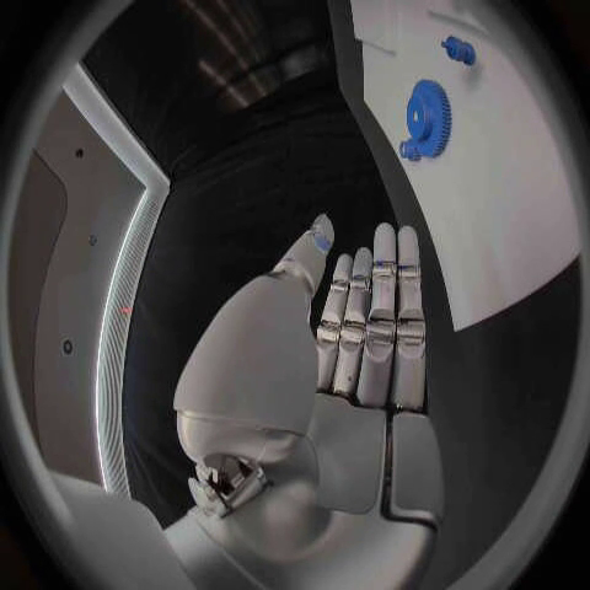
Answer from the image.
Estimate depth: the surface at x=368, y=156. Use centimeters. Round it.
67 cm
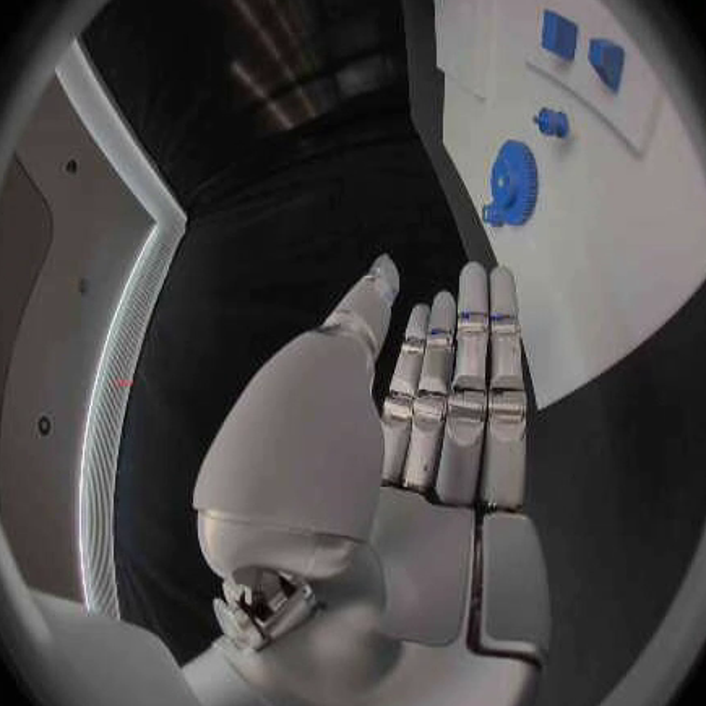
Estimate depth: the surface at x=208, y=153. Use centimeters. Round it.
97 cm
